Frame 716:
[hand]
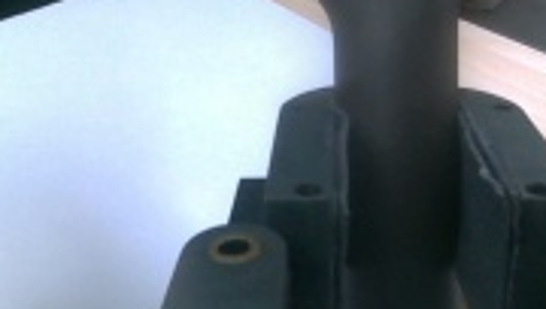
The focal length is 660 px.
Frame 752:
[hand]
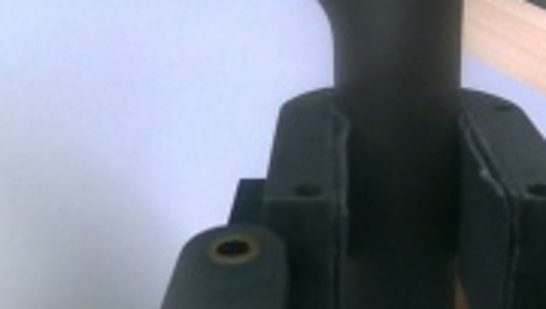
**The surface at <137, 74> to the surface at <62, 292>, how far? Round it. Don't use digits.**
twelve centimetres

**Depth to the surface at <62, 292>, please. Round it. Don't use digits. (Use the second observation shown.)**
twenty-two centimetres

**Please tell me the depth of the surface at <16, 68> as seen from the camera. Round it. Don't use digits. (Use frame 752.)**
thirty-two centimetres

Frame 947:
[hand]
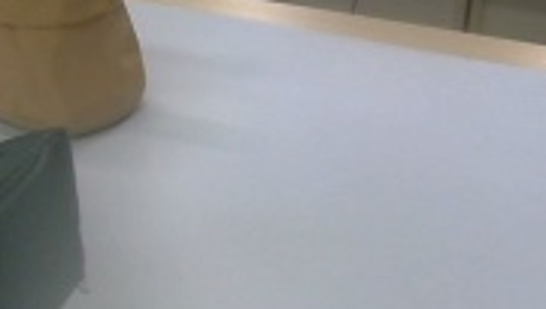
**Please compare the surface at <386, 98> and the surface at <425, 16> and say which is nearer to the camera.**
the surface at <386, 98>

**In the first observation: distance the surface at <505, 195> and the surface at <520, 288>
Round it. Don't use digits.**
one centimetre

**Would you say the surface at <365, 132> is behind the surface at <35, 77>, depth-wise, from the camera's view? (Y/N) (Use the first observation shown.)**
N

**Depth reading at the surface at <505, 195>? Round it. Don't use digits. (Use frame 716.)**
seven centimetres

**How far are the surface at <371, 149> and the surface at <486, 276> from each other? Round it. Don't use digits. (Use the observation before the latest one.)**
two centimetres

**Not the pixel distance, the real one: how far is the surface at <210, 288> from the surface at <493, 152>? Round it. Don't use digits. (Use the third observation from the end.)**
four centimetres

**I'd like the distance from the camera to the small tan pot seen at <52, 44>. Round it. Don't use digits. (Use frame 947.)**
thirty-two centimetres

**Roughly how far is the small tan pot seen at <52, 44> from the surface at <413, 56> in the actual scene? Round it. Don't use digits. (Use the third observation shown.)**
twenty-three centimetres

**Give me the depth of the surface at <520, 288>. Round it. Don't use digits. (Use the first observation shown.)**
seven centimetres

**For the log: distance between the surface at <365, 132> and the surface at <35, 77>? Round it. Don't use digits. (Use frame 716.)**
thirty-two centimetres

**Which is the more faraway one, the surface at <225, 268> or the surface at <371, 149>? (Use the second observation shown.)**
the surface at <371, 149>

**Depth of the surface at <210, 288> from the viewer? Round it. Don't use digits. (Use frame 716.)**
six centimetres

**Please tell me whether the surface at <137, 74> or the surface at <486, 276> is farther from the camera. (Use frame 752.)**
the surface at <137, 74>

